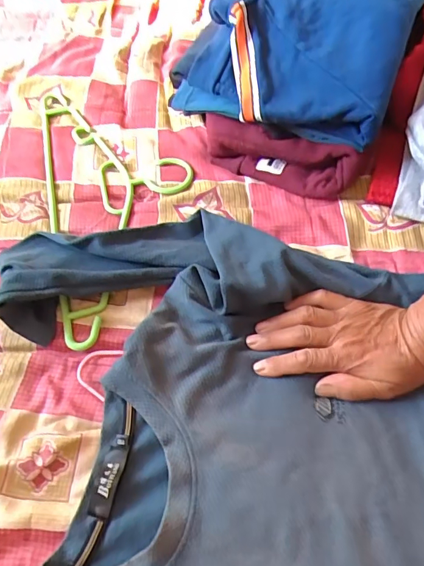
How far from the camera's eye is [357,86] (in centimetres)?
46.4

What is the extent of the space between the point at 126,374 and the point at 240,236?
174 millimetres

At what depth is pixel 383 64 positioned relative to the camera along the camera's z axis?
0.472m

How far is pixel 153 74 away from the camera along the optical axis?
64.7 centimetres

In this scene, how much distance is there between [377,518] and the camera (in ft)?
1.107

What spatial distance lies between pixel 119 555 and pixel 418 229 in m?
0.423

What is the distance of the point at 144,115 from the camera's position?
1.964 feet

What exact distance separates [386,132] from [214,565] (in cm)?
47.5

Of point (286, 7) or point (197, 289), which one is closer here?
point (197, 289)

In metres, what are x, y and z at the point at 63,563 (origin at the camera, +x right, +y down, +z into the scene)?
(-0.110, 0.207, 0.331)

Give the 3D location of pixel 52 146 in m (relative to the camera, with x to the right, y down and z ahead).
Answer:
(-0.203, -0.173, 0.569)

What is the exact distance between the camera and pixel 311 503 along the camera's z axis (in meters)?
0.344

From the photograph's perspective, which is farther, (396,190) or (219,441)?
(396,190)

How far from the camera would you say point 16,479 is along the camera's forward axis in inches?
14.22

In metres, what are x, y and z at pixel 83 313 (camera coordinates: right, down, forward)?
(-0.127, 0.030, 0.441)

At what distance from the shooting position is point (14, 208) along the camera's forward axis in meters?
0.514

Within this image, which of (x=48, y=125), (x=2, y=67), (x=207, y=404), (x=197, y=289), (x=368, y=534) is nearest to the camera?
(x=368, y=534)

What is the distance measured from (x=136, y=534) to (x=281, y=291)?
0.236m

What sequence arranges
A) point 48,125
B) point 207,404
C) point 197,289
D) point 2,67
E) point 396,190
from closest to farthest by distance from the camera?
point 207,404
point 197,289
point 396,190
point 48,125
point 2,67

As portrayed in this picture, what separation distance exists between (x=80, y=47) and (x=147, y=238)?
374 mm

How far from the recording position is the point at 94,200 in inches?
20.96

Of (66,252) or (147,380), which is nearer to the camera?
(147,380)

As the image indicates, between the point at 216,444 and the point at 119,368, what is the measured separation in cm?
10.6
